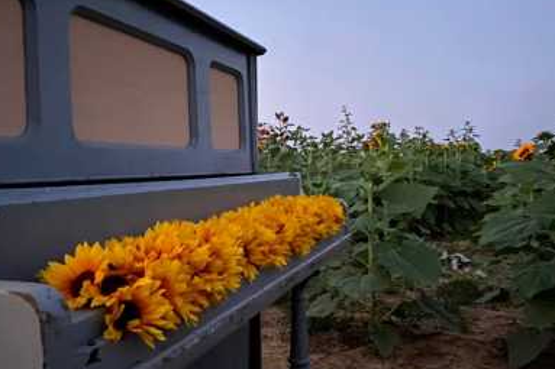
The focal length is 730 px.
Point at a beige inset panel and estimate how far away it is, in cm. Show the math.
Location: (126, 88)
Edge pixels: (70, 32), (187, 143)
Size in pixels = √((187 - 70)² + (143 - 32)²) = 161 px
Real size ≈ 48.6 cm
Distance = focal length · real size / size in pixels = 730 · 48.6 / 161 = 220.4 cm
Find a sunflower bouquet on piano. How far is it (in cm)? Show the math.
Location: (187, 262)
Edge pixels: (65, 300), (344, 213)
Size in pixels = √((344 - 65)² + (300 - 213)²) = 292 px
Real size ≈ 61.4 cm
Distance = focal length · real size / size in pixels = 730 · 61.4 / 292 = 153.5 cm
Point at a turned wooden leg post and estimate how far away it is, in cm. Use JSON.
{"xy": [299, 356], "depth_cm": 310.1}
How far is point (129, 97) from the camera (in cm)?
221.7
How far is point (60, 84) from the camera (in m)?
1.879
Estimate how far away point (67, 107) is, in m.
1.903
